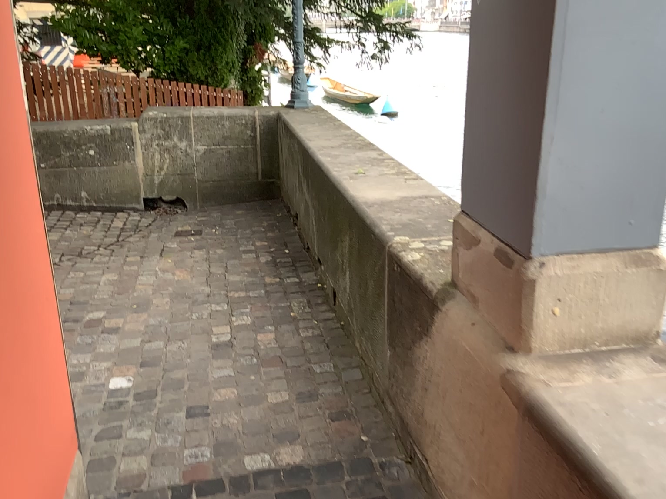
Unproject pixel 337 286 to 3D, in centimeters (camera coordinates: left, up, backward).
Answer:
(-3, -19, -350)

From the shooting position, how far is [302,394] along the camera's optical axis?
9.11ft

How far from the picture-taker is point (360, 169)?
357 centimetres

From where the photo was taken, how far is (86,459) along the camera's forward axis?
227 cm

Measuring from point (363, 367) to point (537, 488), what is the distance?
62.9 inches

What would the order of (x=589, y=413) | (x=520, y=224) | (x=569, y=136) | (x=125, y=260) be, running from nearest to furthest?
(x=589, y=413)
(x=569, y=136)
(x=520, y=224)
(x=125, y=260)

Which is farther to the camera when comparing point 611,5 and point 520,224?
point 520,224

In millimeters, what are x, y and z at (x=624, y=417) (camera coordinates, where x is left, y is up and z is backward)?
(-546, -313, -1297)

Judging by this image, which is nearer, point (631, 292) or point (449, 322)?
point (631, 292)

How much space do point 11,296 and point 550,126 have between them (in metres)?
1.14

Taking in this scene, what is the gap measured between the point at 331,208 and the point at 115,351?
4.11 feet

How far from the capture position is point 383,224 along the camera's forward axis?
259cm

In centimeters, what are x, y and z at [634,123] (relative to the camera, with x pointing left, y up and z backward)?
(-62, 26, -144)

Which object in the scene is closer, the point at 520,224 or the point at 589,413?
the point at 589,413

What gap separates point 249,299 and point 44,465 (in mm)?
2282

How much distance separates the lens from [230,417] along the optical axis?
103 inches

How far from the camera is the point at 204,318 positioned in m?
3.56

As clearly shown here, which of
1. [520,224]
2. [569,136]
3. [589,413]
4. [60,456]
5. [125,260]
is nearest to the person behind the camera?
[589,413]

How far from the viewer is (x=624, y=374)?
4.81 ft

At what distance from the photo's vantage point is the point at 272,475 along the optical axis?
7.39ft

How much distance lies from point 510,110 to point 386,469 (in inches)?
50.7

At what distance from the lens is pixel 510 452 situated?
1.46 metres

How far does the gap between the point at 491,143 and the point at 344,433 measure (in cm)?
130
